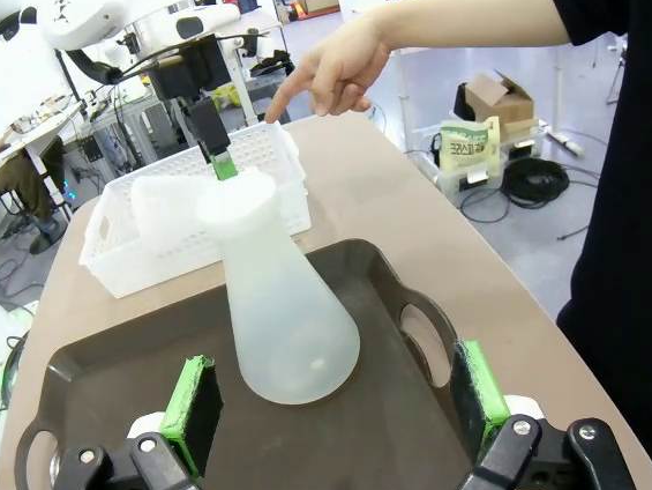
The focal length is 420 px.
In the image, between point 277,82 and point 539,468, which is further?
point 277,82

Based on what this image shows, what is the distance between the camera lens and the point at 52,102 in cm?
210.0

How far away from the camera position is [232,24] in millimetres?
397

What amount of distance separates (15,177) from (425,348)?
2659mm

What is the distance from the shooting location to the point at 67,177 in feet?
8.037

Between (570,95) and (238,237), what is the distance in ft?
10.556

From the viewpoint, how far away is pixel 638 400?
10.61 inches

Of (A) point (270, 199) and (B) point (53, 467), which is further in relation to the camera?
(B) point (53, 467)

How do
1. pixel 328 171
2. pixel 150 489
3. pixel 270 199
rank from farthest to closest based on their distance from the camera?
1. pixel 328 171
2. pixel 270 199
3. pixel 150 489

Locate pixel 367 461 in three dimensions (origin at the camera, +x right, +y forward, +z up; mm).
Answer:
(29, 266, -152)

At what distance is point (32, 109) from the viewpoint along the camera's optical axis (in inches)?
80.54

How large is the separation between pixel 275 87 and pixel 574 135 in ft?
6.349

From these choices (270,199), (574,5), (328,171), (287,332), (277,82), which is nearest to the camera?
(270,199)

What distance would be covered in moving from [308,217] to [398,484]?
318 millimetres

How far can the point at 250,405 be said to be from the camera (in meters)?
0.324

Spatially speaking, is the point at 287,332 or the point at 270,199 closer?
the point at 270,199

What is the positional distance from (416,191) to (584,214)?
1560mm

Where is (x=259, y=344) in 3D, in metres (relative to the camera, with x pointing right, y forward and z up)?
(-0.045, 0.272, -0.067)

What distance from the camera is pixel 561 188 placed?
5.869 ft

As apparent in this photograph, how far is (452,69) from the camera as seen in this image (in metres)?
3.485

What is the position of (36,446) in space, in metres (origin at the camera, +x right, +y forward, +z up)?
(-0.301, 0.320, -0.204)

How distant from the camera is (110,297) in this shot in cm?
48.6
